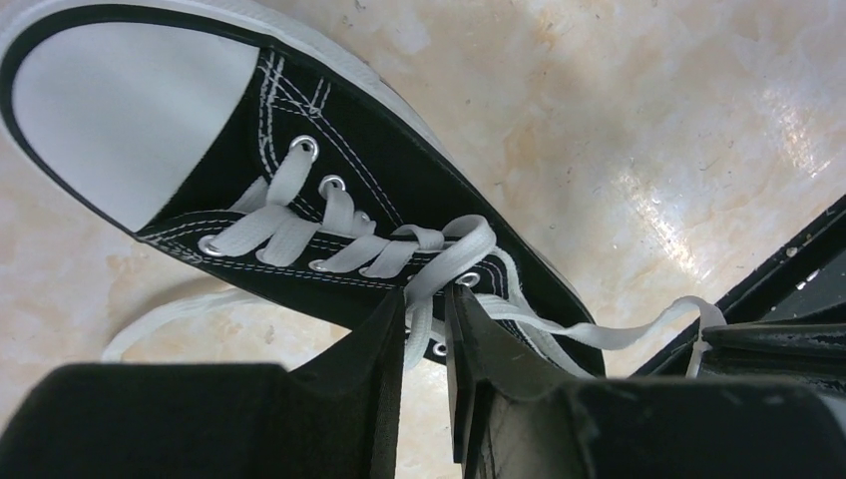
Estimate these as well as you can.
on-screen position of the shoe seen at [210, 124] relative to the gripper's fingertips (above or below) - Above
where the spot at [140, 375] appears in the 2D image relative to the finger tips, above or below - Below
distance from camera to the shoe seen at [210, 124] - 12 cm
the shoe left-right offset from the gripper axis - Left by 6 cm
